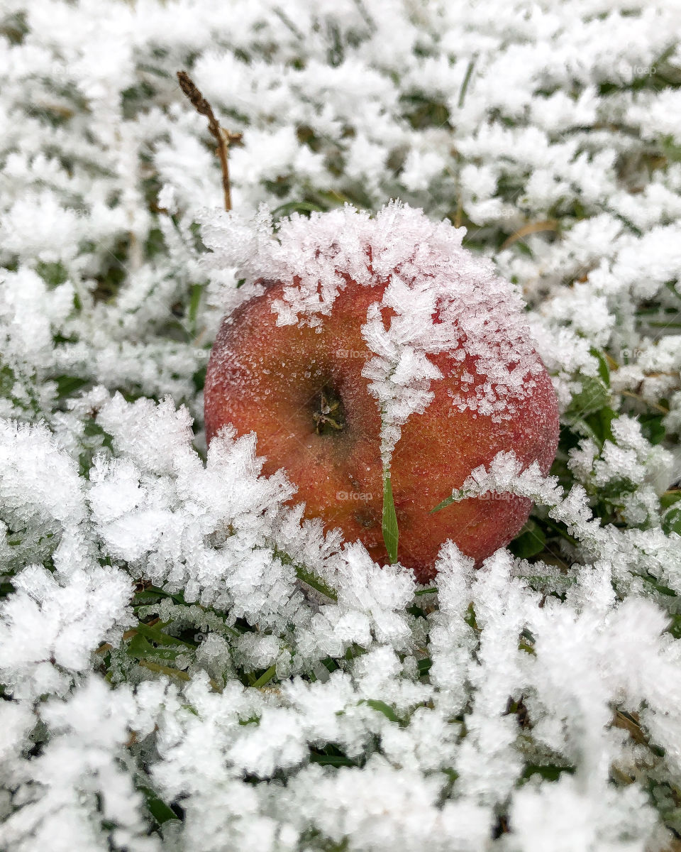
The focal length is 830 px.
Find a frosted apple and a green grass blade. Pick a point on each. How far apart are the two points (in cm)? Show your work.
Frosted apple: at (384, 380), depth ≈ 15.5 cm
Green grass blade: at (390, 520), depth ≈ 15.5 cm
Difference in the image plane ≈ 2.6 cm
Depth difference = 15.5 − 15.5 = 0.0 cm
Distance = √(difference in the image plane² + depth difference²) = √(2.6² + 0.0²) = 2.6 cm
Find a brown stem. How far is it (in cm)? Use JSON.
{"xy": [213, 128], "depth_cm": 19.1}
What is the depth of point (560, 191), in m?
0.23
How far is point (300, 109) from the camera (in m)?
0.25
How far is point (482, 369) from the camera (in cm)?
15.6
